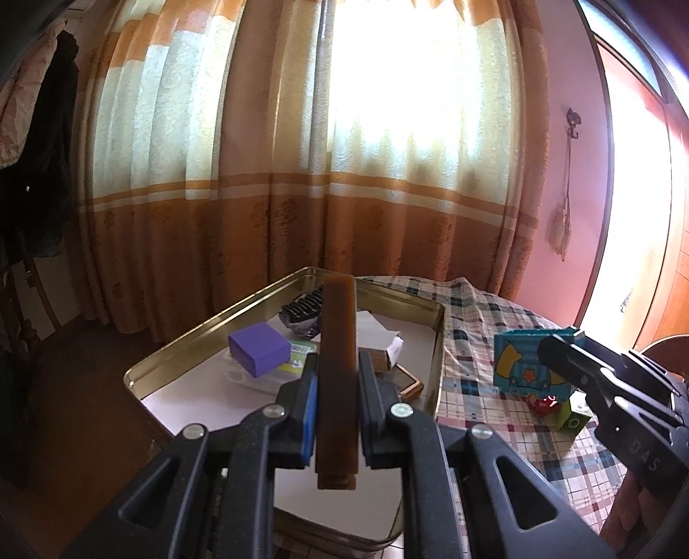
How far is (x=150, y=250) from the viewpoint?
0.822 m

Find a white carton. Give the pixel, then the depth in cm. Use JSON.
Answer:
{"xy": [383, 339], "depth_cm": 22.5}

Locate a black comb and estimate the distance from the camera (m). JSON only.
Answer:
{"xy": [304, 311], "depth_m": 0.267}

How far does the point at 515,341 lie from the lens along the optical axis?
13.9 cm

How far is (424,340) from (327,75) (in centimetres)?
71.5

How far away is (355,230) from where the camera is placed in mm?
737

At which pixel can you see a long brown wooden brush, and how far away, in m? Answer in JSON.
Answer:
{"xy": [338, 344], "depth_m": 0.110}

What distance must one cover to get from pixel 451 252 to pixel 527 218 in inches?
10.23

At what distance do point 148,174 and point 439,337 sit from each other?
105.0 centimetres

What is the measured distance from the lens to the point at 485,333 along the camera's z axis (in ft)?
1.127

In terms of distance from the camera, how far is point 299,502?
0.124 metres

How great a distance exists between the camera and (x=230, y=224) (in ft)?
2.156

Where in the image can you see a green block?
(575,419)

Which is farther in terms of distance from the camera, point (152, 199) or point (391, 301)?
point (152, 199)

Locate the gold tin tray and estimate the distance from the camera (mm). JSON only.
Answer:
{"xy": [405, 296], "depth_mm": 329}

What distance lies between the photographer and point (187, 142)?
26.21 inches

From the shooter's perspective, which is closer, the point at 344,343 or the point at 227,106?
the point at 344,343

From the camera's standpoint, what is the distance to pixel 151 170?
2.313 feet

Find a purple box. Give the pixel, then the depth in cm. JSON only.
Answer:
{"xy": [259, 348], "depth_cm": 19.0}

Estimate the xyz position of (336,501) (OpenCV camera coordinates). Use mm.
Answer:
(-1, 130, 127)

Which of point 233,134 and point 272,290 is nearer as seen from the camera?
point 272,290

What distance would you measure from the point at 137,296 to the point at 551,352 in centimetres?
139.7

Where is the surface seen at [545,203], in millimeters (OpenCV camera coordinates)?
(727, -317, 664)
